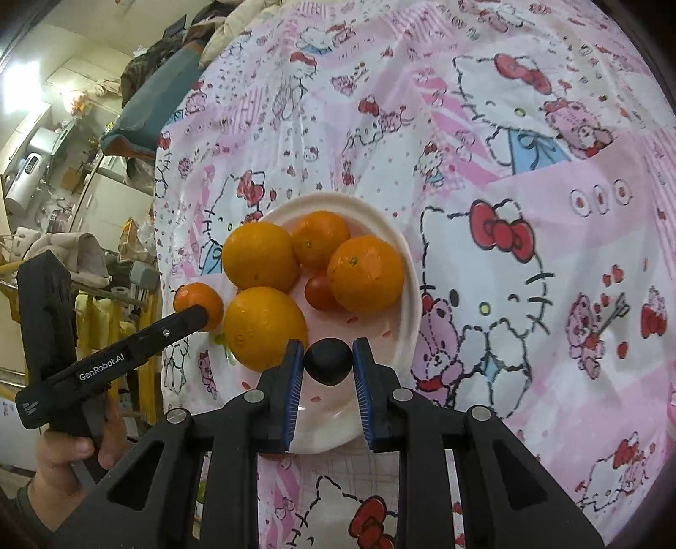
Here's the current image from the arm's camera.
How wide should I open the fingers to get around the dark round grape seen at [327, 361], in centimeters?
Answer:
About 2.2 cm
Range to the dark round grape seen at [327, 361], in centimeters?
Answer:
About 11.3 cm
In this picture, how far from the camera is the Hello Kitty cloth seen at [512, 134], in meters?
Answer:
About 0.126 m
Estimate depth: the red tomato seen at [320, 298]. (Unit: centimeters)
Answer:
About 17.4 cm
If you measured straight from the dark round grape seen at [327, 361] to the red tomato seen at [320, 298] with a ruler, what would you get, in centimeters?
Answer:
About 6.5 cm
